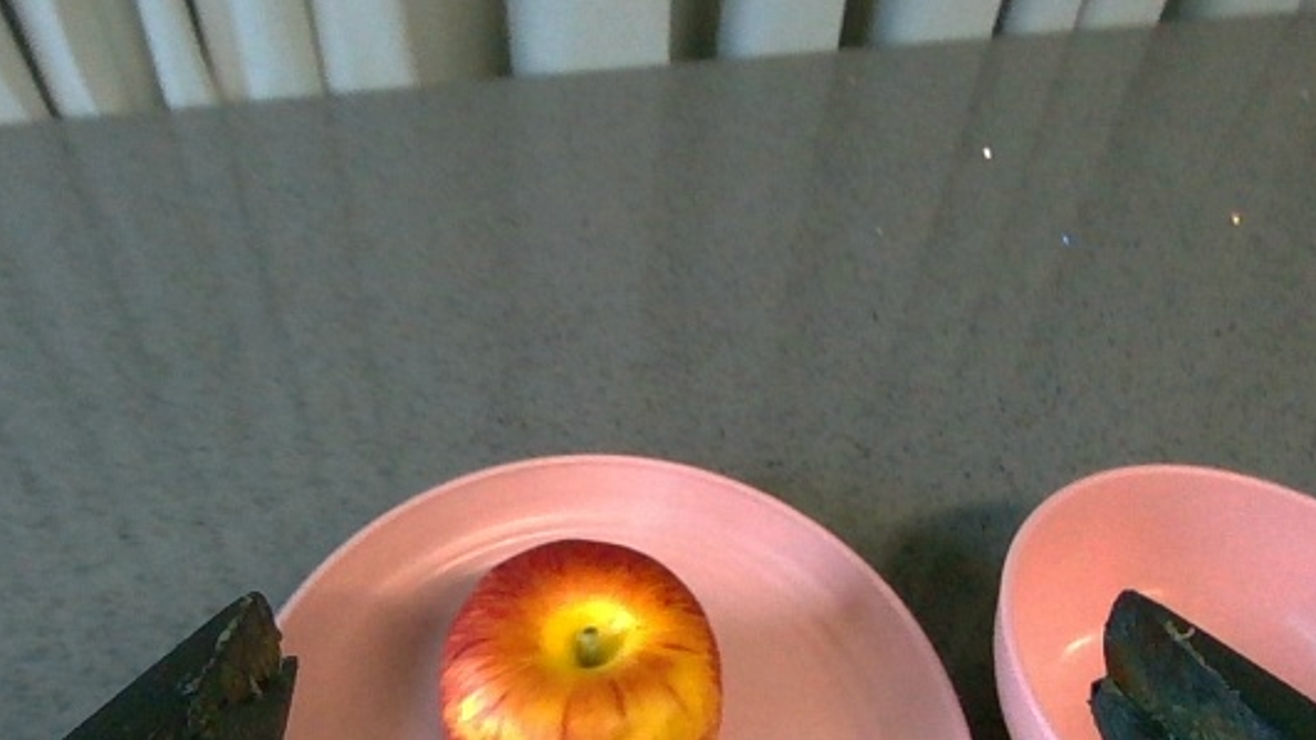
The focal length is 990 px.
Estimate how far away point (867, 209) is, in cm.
48.2
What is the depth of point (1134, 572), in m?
0.29
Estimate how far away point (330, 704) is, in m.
0.27
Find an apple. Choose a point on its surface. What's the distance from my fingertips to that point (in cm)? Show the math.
Where the fingertips would meet: pixel (671, 608), depth ~ 10.2 cm
Apple: pixel (577, 676), depth ~ 22.2 cm
Forward = object depth - fingertip depth = 22.2 - 10.2 = 12.0 cm
Right of the fingertips ~ -1.1 cm
Down from the fingertips ~ 4.1 cm
Straight-line distance = sqrt(forward**2 + right**2 + down**2) = sqrt(12.0**2 + (-1.1)**2 + 4.1**2) = 12.7 cm
